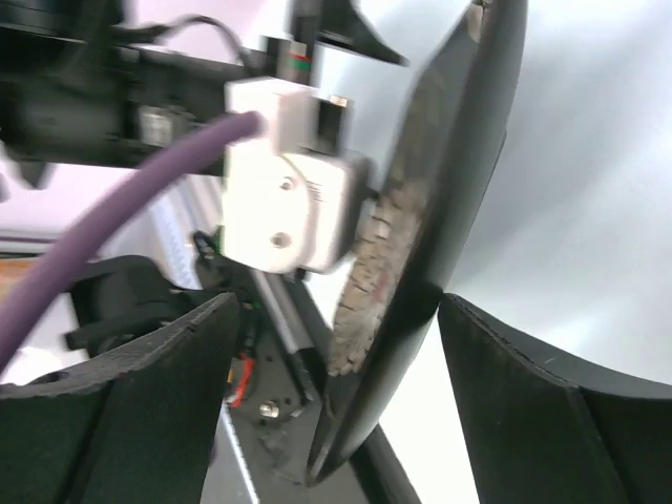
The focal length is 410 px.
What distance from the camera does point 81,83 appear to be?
0.557 feet

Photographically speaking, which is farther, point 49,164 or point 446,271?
point 49,164

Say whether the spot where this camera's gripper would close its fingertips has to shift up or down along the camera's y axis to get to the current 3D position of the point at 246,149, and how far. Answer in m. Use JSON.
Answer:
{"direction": "up", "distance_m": 0.049}

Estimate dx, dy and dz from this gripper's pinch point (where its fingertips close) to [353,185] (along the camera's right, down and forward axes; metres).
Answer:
(0.002, -0.038, -0.014)

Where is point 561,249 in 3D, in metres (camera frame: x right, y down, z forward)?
(0.114, 0.000, 0.225)

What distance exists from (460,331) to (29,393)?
0.105 meters

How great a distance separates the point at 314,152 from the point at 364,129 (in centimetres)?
20.1

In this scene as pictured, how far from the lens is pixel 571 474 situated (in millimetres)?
69

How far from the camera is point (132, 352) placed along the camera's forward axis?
9.1 cm

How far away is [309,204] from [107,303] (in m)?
0.230

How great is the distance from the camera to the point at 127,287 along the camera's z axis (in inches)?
11.64

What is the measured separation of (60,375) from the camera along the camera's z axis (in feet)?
0.253

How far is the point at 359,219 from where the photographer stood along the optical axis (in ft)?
0.513

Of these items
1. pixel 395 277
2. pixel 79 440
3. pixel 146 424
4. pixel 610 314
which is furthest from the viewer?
pixel 610 314

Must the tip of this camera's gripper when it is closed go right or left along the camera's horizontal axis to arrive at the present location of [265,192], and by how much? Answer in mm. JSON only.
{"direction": "left", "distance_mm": 27}

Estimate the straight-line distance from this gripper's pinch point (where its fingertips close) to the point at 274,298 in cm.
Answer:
24.2

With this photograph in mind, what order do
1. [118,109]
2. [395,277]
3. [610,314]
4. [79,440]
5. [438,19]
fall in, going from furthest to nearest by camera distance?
[438,19]
[610,314]
[118,109]
[395,277]
[79,440]

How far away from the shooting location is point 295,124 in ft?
0.435

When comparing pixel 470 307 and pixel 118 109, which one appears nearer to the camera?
pixel 470 307

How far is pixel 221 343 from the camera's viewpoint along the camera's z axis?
130mm

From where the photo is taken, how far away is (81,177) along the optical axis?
55.3 centimetres

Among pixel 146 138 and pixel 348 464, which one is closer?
pixel 146 138

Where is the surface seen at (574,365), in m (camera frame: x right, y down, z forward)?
(0.046, 0.024, 0.084)

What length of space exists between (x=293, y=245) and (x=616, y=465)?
102mm

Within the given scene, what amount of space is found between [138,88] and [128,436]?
0.521ft

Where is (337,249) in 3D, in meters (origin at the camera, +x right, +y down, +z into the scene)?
(-0.004, 0.000, 0.140)
